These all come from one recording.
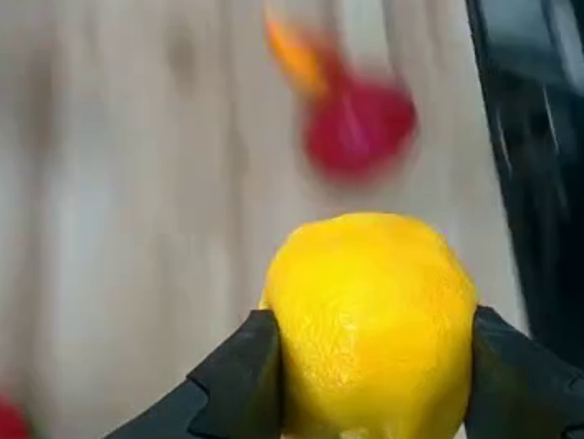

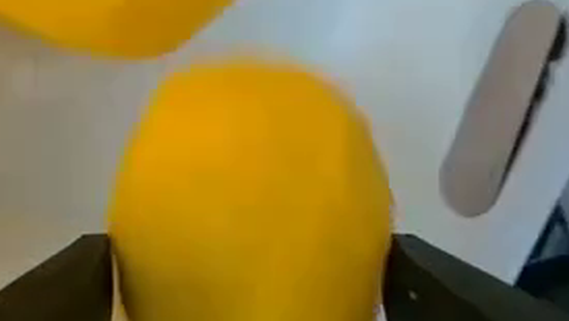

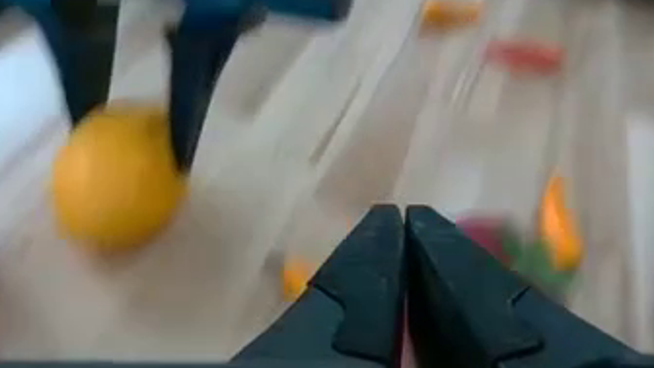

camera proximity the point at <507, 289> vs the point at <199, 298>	point at <507, 289>
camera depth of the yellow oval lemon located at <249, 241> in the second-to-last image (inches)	4
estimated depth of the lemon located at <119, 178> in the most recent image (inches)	10
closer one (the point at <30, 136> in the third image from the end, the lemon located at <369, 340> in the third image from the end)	lemon located at <369, 340> in the third image from the end
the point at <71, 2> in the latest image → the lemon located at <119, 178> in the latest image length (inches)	3
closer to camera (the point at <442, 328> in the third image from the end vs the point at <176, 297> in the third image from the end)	point at <442, 328> in the third image from the end
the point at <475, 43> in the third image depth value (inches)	18
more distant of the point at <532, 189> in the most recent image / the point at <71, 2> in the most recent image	point at <532, 189> in the most recent image
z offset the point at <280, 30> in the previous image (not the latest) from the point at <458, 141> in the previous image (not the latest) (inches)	1
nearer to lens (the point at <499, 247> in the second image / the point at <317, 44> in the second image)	point at <499, 247> in the second image
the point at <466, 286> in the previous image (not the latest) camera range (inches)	3
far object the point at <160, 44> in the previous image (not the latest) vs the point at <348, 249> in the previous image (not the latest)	point at <160, 44> in the previous image (not the latest)
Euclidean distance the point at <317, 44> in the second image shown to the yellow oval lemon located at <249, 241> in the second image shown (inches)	5
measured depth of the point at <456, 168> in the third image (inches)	14
